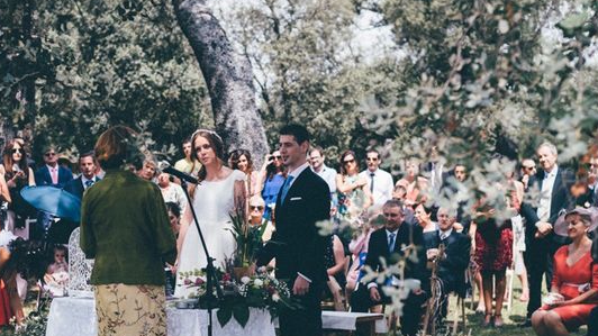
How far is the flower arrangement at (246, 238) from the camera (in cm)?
681.2
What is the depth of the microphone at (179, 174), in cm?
558.6
